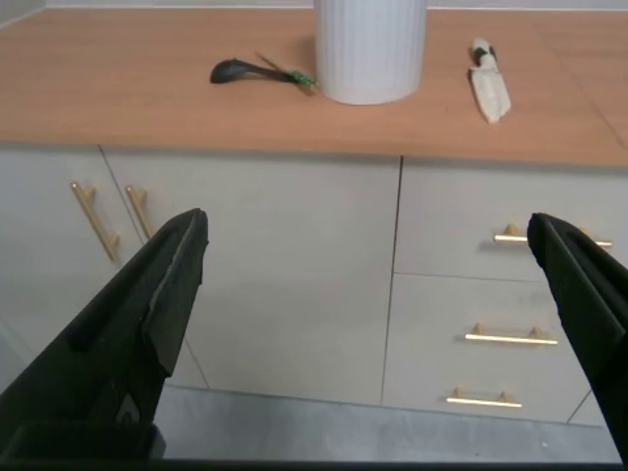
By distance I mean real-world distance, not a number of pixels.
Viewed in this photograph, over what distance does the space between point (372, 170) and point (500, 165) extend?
6.20 inches

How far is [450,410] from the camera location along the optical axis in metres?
0.963

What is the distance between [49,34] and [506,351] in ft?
3.551

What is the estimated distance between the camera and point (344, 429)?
1042mm

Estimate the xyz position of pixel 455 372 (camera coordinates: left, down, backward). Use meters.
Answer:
(-0.284, 0.273, -0.847)

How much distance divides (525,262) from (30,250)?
0.806m

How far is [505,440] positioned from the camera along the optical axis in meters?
0.986

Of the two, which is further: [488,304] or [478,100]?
[488,304]

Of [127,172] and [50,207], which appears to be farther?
[50,207]

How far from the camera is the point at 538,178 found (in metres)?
0.521

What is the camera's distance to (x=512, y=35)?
0.788m

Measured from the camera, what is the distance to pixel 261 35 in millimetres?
823

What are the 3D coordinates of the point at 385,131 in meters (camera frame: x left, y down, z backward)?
(-0.087, -0.127, -0.521)

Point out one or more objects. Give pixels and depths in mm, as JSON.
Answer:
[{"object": "drawers", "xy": [512, 301], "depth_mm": 684}]

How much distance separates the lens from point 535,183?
1.731 ft

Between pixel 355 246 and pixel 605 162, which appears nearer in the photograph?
pixel 605 162

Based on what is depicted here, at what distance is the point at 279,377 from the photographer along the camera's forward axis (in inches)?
37.33

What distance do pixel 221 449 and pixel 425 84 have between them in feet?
3.031
